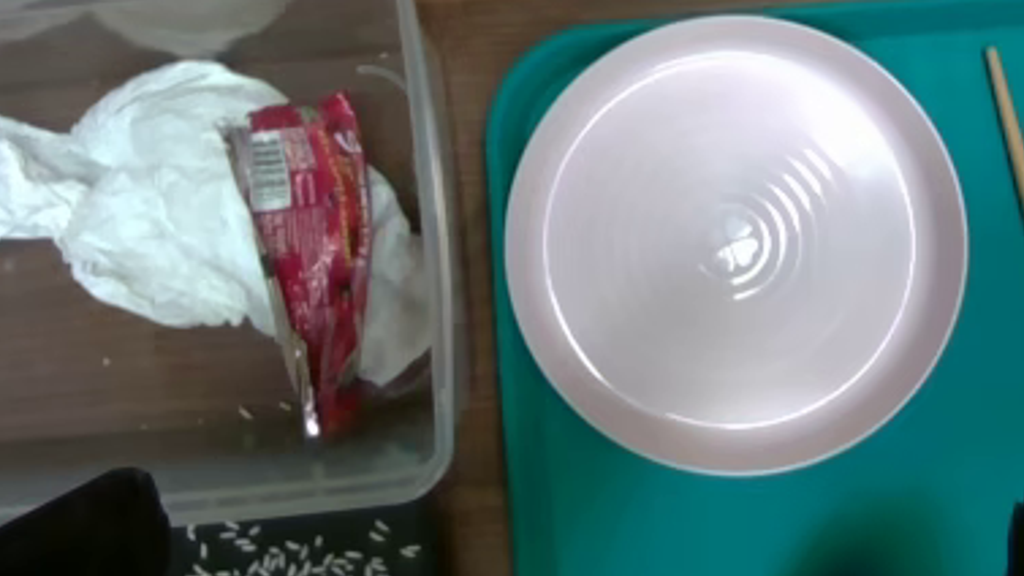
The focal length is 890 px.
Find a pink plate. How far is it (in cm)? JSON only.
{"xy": [737, 235], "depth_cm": 37.8}
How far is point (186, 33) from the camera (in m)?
0.35
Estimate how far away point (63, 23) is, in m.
0.32
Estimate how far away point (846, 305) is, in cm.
37.3
